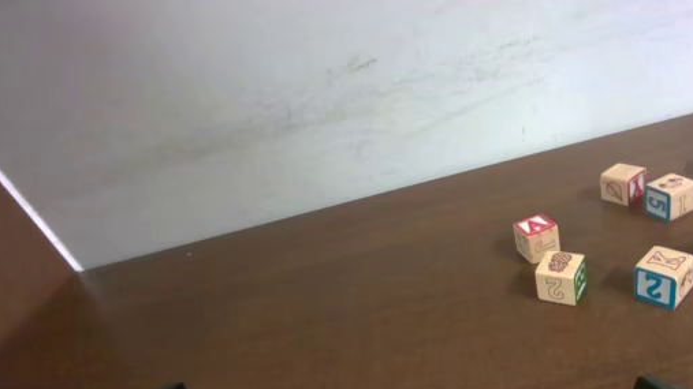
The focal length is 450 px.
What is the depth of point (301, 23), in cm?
52.6
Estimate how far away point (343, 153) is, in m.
0.609
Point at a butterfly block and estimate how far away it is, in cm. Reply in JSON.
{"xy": [666, 266], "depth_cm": 31.3}
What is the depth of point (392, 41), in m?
0.538
